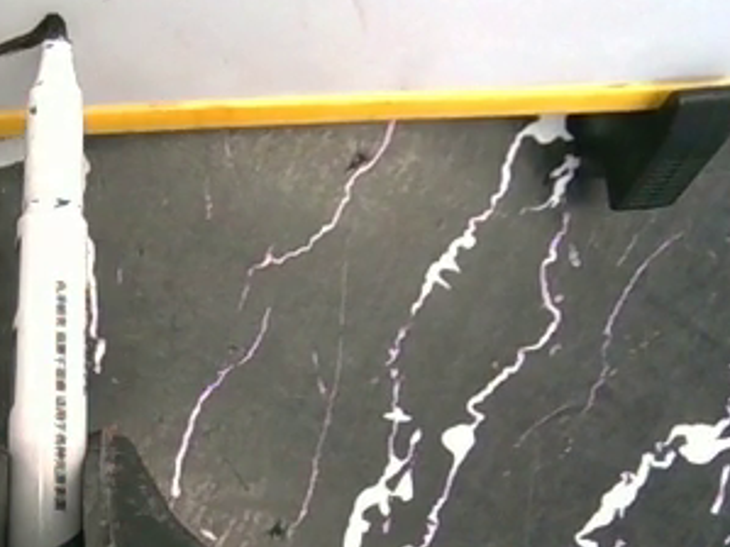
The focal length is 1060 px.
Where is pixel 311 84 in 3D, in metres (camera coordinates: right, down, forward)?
(-0.010, -0.032, 0.184)

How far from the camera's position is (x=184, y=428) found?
217 millimetres

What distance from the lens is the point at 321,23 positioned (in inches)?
6.76

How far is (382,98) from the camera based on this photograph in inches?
7.55

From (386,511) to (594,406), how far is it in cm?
5.1

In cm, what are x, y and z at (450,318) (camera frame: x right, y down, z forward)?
(1.6, 1.0, 23.3)

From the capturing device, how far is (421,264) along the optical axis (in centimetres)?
22.9

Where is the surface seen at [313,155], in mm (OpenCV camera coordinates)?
(-11, -24, 219)

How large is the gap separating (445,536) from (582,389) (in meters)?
0.043

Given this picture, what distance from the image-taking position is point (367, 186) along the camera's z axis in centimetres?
22.3

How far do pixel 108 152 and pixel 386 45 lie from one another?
6.0cm

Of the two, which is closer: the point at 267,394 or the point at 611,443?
the point at 267,394

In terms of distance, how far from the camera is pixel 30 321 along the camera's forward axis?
0.132 meters

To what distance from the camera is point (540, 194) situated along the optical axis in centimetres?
23.6

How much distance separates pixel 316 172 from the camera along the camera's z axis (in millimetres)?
220

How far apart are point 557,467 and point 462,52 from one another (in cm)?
10.2

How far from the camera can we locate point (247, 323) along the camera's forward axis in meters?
0.219

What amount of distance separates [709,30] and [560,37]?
26 mm

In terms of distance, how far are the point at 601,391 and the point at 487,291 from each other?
0.116ft
